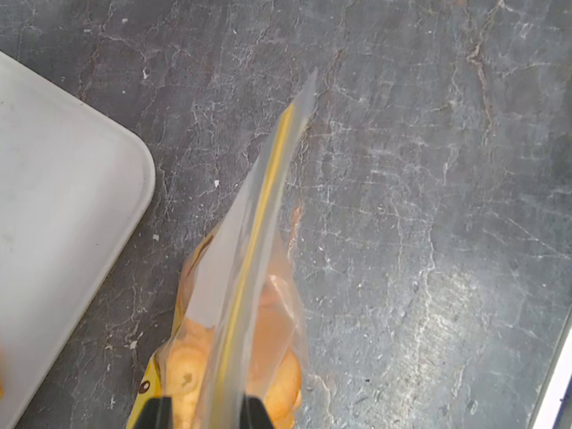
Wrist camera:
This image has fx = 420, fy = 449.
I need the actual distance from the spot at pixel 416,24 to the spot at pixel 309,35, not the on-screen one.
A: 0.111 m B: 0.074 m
B
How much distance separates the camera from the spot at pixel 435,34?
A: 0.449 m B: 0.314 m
B
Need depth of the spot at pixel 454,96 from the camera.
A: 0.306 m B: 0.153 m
A
